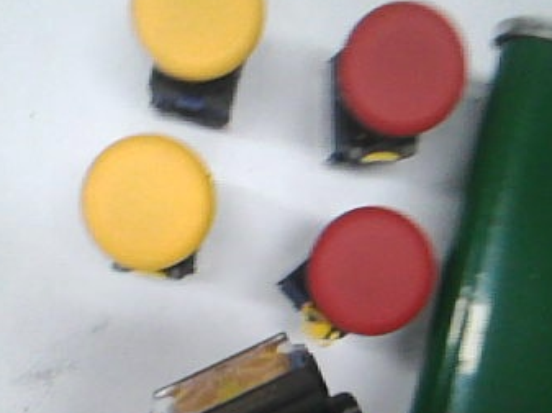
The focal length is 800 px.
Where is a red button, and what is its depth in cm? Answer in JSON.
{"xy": [400, 61], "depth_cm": 23.4}
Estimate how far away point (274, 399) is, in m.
0.16
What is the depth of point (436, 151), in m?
0.31
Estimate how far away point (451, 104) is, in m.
0.24
